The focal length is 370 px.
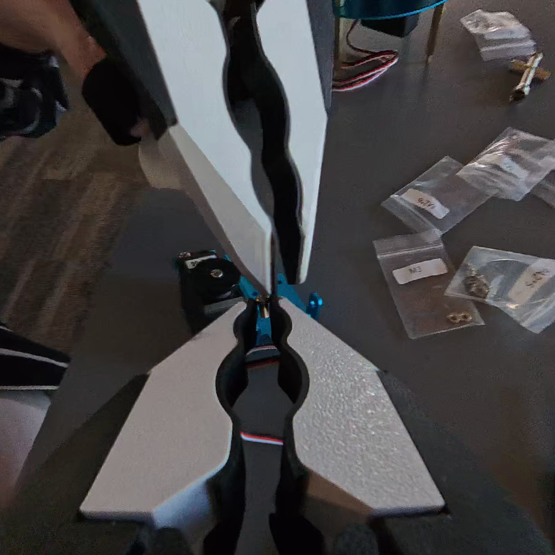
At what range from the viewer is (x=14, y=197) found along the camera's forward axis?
1.98 metres

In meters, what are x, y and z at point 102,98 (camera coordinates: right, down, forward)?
(-0.065, -0.063, 0.148)

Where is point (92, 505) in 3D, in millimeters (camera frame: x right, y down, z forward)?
(-33, 40, 58)

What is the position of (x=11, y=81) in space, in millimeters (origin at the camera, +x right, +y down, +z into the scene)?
(-145, -102, 217)

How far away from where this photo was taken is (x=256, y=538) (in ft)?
0.49

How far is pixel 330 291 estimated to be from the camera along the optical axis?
0.712 ft

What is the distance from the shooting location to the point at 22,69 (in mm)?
213

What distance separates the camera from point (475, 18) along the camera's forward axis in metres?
0.34

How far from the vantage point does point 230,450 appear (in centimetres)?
6.9

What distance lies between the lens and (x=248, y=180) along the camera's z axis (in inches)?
5.10

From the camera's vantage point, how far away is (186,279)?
177 mm

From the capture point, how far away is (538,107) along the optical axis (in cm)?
28.2
